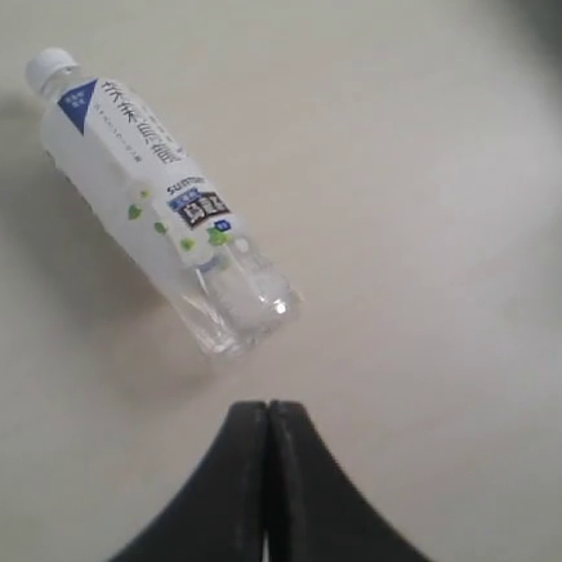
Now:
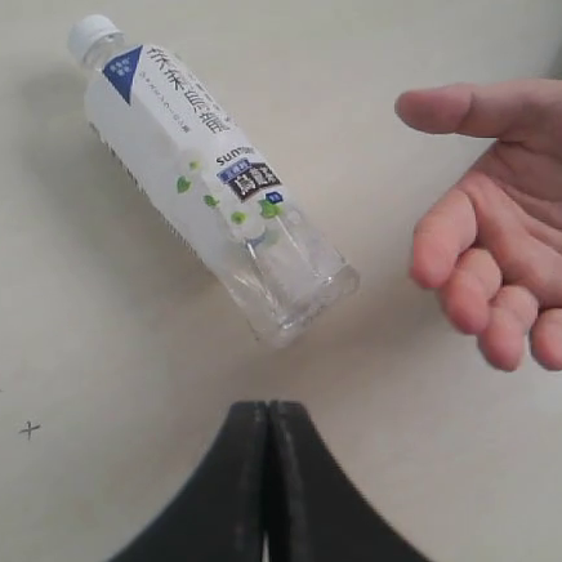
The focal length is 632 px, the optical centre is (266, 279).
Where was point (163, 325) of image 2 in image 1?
[113, 348]
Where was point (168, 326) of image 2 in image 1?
[118, 349]
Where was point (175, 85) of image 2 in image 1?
[129, 118]
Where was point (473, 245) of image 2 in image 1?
moved
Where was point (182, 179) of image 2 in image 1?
[133, 207]
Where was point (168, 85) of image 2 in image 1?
[121, 117]
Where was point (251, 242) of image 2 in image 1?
[200, 268]
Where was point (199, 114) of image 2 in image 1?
[150, 145]
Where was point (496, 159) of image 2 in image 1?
moved
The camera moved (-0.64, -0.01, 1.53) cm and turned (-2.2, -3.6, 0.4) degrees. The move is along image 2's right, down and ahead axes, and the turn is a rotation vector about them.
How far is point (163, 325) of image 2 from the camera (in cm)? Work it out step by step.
In image 1: (113, 348)
Lens distortion: small
Corrected for the turn = (113, 348) rotated by (2.2, 3.6, -0.4) degrees = (155, 324)
Disparity in x = 155 − 163 = -8 px, too small to triangulate
Depth by eye ≈ 35.2 cm
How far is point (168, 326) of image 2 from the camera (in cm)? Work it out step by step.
In image 1: (118, 349)
Lens distortion: small
Corrected for the turn = (118, 349) rotated by (2.2, 3.6, -0.4) degrees = (160, 325)
Disparity in x = 160 − 168 = -8 px, too small to triangulate
Depth by eye ≈ 35.3 cm
